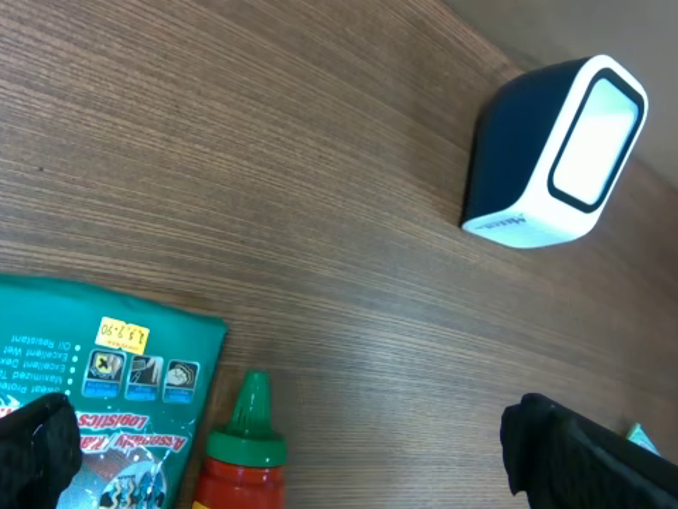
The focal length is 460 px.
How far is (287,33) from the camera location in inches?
10.38

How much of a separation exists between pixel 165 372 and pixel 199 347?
2.0 centimetres

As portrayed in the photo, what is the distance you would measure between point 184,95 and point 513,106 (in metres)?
0.224

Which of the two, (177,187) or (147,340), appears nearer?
(147,340)

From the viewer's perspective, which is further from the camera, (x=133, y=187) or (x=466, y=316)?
(x=466, y=316)

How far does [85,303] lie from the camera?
18.8 cm

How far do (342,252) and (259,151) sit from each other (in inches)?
3.16

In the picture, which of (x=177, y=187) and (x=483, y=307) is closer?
(x=177, y=187)

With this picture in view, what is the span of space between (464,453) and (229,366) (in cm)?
21.3

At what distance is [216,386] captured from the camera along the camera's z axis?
0.240 meters

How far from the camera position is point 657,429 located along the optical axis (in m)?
0.562

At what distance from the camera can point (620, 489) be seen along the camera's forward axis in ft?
0.228

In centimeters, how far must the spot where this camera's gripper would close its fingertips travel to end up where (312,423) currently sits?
19.4

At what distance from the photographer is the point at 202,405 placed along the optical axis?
0.728ft

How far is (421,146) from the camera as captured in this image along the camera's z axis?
328 millimetres

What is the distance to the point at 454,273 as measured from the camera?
13.78 inches

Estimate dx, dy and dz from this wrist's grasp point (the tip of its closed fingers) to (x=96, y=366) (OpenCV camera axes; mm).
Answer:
(-94, 14, 92)

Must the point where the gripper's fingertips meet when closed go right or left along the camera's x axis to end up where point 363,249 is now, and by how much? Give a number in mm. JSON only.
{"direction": "right", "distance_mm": 25}

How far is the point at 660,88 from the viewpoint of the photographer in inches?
15.92

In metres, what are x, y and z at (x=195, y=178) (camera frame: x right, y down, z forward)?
(-0.074, -0.039, 0.232)

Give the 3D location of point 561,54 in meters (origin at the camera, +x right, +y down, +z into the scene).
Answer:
(0.176, -0.159, 0.380)

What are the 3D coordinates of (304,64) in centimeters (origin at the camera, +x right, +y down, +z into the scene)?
(-2.1, -11.3, 27.0)

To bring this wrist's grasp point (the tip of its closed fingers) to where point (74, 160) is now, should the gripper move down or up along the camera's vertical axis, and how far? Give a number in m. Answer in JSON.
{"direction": "up", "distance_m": 0.077}

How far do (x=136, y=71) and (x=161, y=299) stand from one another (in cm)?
11.2

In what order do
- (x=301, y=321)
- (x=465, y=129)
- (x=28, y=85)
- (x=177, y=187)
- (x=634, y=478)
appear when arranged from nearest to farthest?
(x=634, y=478)
(x=28, y=85)
(x=177, y=187)
(x=301, y=321)
(x=465, y=129)

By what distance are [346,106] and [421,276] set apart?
0.127 meters

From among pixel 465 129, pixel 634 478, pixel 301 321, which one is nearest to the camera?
pixel 634 478
